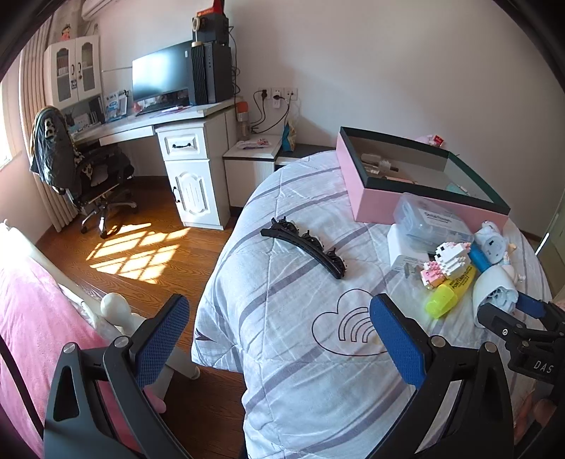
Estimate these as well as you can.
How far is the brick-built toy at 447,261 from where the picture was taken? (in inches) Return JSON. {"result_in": 5.6}
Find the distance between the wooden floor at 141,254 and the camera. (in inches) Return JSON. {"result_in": 45.5}
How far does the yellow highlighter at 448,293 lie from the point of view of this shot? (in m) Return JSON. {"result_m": 0.144}
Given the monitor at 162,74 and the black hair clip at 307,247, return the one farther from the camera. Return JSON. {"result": "monitor"}
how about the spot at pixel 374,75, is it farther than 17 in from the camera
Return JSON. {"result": true}
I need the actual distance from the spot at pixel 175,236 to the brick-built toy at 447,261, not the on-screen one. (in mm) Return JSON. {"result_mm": 1386}
